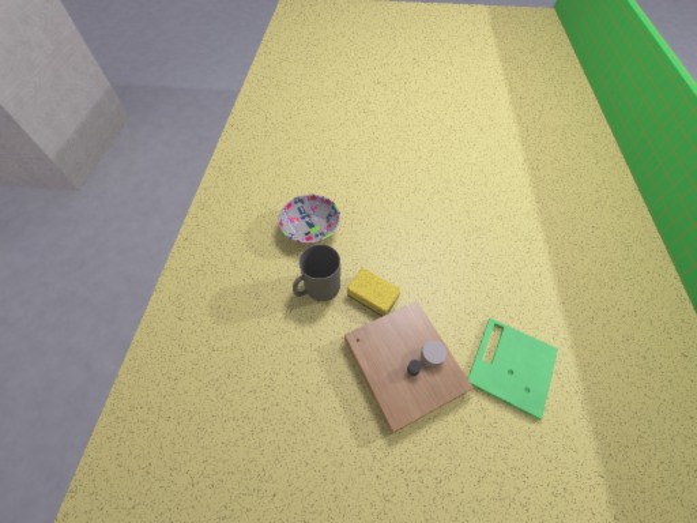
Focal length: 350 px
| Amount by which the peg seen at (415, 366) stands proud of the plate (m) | 0.021 metres |
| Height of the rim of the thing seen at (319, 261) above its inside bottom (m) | 0.093 metres |
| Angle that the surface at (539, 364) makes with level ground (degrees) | 0 deg |
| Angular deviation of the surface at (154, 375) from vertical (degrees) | 90 deg |
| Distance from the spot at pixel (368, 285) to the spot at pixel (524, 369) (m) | 0.322 metres |
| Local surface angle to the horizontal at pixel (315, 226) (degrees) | 0 deg |
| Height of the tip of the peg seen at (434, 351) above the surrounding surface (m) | 0.022 metres |
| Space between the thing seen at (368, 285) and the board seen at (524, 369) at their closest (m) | 0.176 metres |
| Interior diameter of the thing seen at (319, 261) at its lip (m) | 0.075 metres |
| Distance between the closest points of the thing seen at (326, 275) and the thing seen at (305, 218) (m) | 0.046 metres |
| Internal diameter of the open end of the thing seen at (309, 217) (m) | 0.129 metres |
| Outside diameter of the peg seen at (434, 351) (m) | 0.041 metres |
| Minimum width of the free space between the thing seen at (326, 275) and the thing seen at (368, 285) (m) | 0.017 metres |
